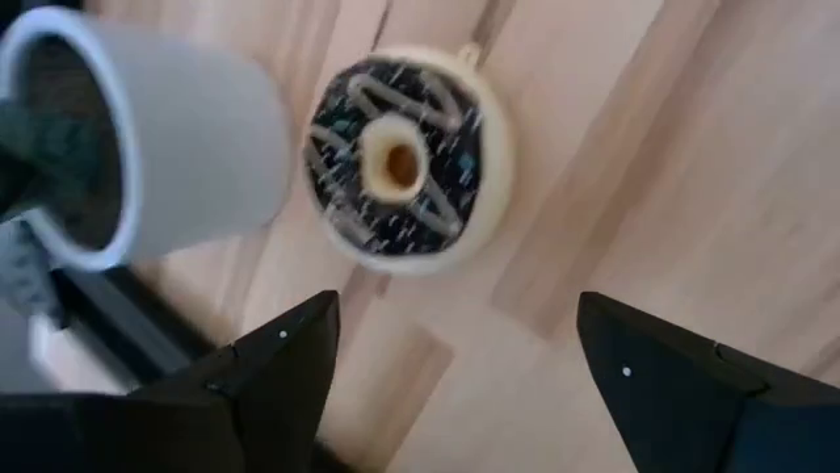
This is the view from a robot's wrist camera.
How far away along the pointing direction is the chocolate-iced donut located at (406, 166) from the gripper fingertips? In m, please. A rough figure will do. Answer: Approximately 0.05 m.
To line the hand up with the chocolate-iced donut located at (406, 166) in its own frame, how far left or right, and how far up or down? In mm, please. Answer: Move 16 mm to the left and 30 mm up.
